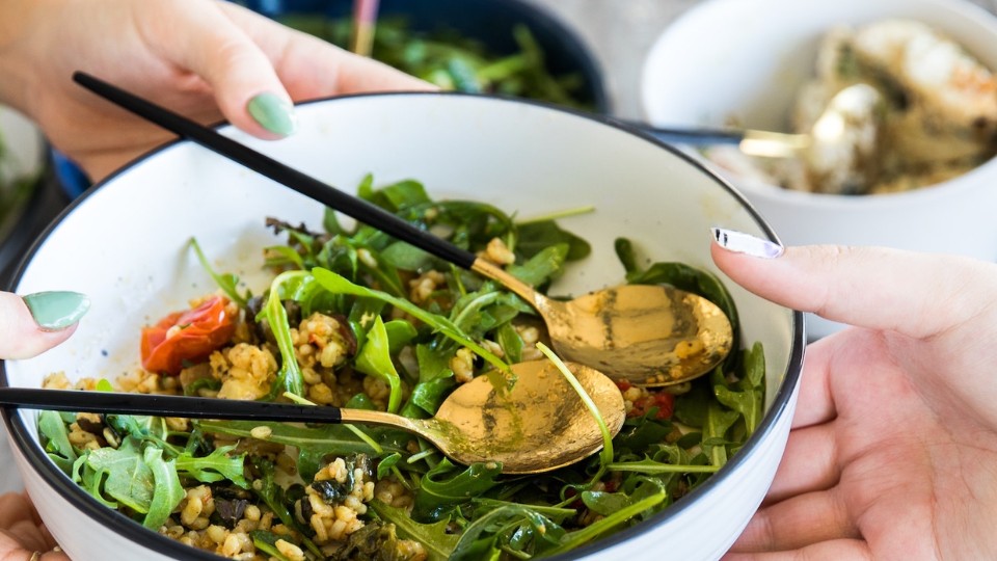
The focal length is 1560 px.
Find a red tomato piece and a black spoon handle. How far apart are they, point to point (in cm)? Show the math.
Red tomato piece: pixel (187, 336), depth ≈ 46.3 cm
Black spoon handle: pixel (278, 171), depth ≈ 48.0 cm
Gap across the image ≈ 5.6 cm
Depth gap = 48.0 - 46.3 = 1.7 cm
Total distance = √(gap across the image² + depth gap²) = √(5.6² + 1.7²) = 5.9 cm
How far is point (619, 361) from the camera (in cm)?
46.1
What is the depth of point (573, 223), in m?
0.509
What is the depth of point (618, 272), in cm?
50.0
